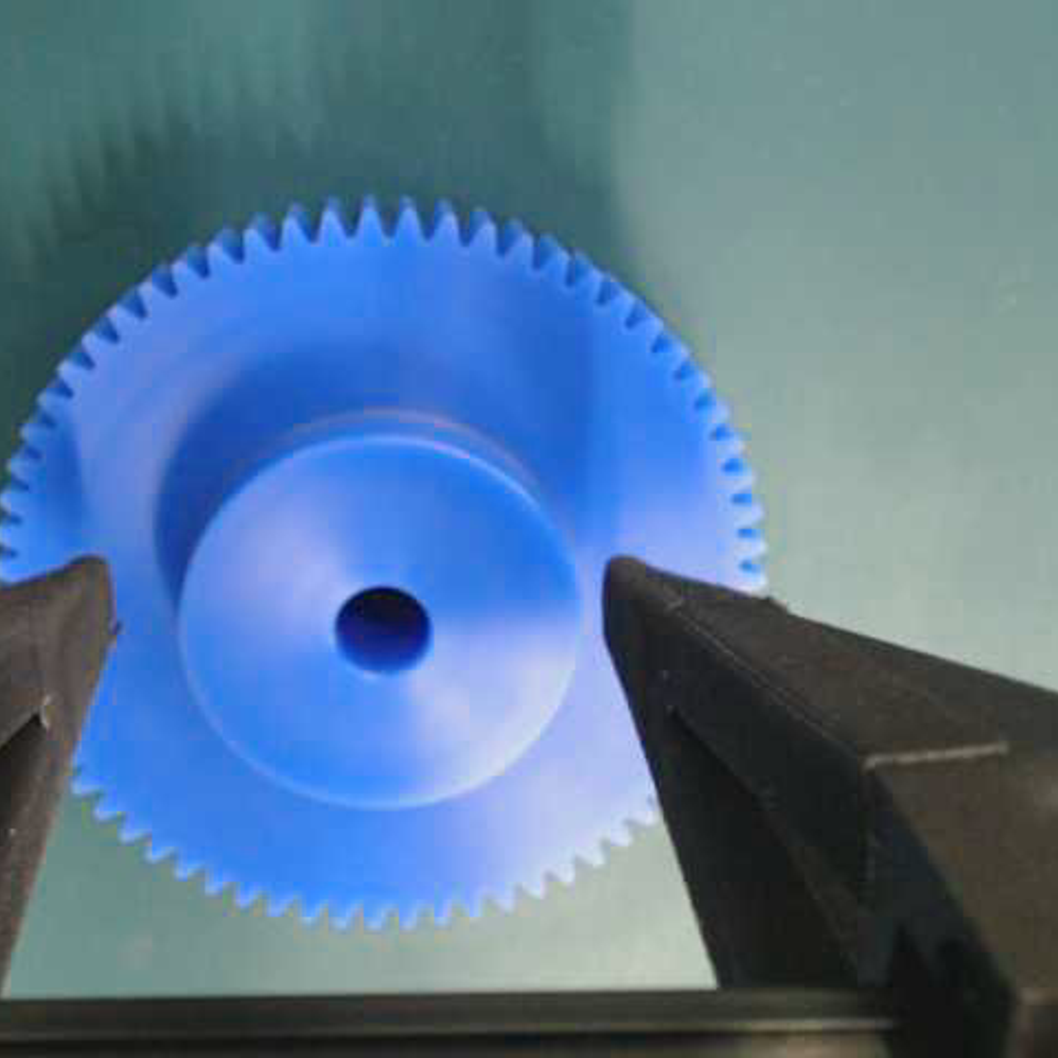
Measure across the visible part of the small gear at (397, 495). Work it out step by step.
Real size ≈ 10.2 cm
Opposite edges: (210, 891), (524, 230)
Size in pixels = sqrt((524 - 210)^2 + (891 - 230)^2) = 732 px
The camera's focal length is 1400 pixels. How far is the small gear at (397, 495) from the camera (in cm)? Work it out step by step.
Distance = focal length * real size / size in pixels = 1400 * 10.2 / 732 = 19.5 cm
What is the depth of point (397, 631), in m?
0.185
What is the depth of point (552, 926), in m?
0.223
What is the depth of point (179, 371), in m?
0.178
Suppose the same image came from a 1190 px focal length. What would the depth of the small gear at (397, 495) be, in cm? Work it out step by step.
Distance = focal length * real size / size in pixels = 1190 * 10.2 / 732 = 16.6 cm
